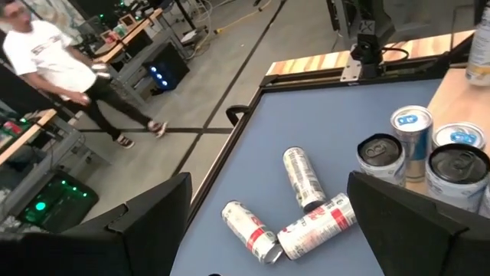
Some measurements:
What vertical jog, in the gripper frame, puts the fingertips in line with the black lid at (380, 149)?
2.6 in down
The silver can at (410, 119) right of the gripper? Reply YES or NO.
YES
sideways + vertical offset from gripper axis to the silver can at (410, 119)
8.7 in to the right / 1.5 in down
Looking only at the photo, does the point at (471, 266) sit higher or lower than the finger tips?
lower
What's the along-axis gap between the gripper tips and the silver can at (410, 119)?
approx. 9.5 in
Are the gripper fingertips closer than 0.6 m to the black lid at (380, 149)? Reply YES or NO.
YES
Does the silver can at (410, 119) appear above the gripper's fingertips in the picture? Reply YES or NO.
YES
